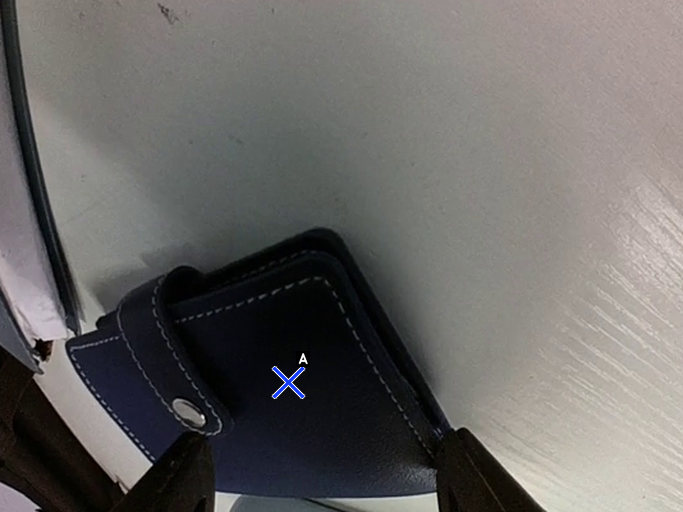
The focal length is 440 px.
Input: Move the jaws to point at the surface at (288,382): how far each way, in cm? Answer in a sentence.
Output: Pointing the fingers straight at the surface at (288,382) calls for a shift of 1.1 centimeters to the left and 1.5 centimeters up.
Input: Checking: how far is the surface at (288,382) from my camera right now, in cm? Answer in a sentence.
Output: The surface at (288,382) has a depth from the camera of 9.4 centimeters.
